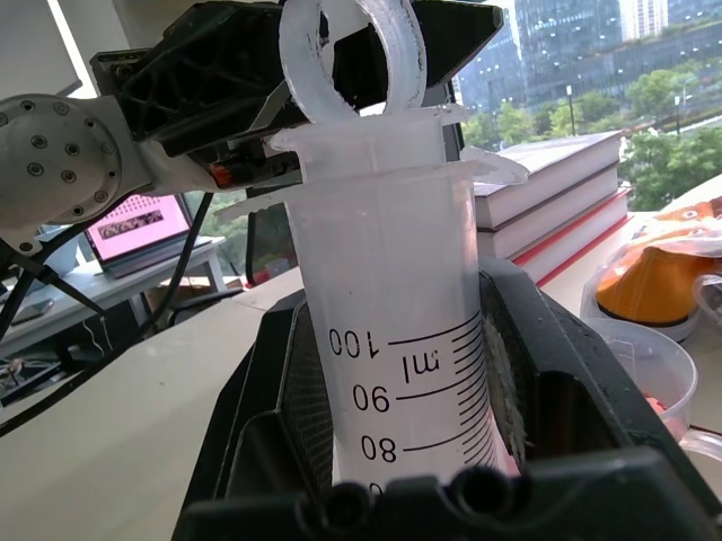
What distance separates the syringe barrel at (395, 339) from the camera in m? Just the number.
0.077
So how far away from us is the surface at (676, 445) in this picture in m? Just the number.
0.060
Is the surface at (554, 255) more than 0.6 meters from where the picture was taken?
No.
The surface at (486, 337) or the surface at (257, 303): which one is nearer the camera?
surface at (486, 337)
Not the pixel distance, the real one: how far is the surface at (486, 337) from the syringe barrel at (395, 339) in m? Just the number.
0.023
What distance separates the surface at (417, 378) from the camera in m? Just the number.
0.079
